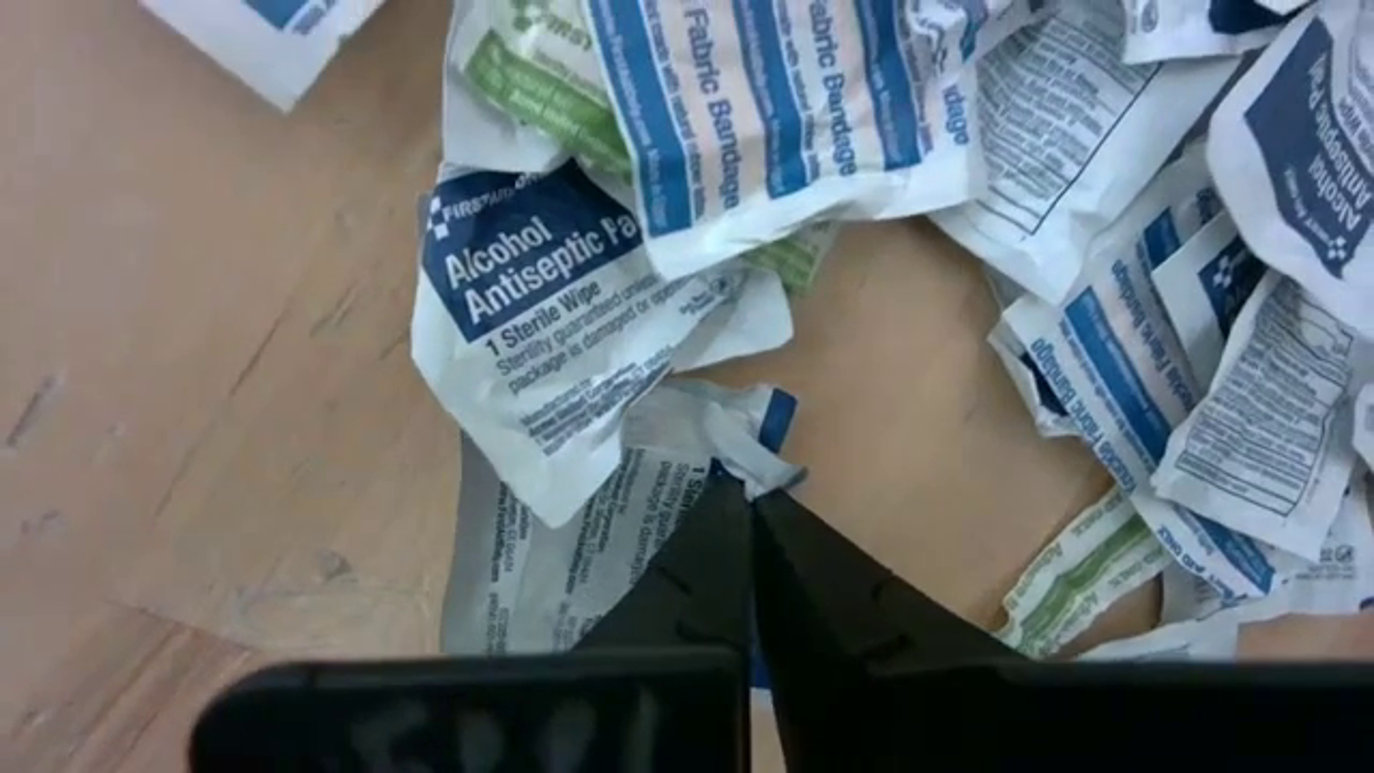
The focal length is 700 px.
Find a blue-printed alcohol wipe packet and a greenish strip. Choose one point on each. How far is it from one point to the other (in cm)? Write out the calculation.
Blue-printed alcohol wipe packet: pixel (550, 323), depth ≈ 9.2 cm
Greenish strip: pixel (512, 82), depth ≈ 8.1 cm
Difference in the image plane ≈ 2.7 cm
Depth difference = 9.2 - 8.1 = 1.1 cm
Straight-line distance = √(difference in the image plane² + depth difference²) = √(2.7² + 1.1²) = 2.9 cm
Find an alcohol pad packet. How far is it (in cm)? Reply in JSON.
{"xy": [1291, 149], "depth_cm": 10.3}
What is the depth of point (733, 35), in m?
0.086
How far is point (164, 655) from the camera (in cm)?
9.5
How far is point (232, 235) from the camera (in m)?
0.085
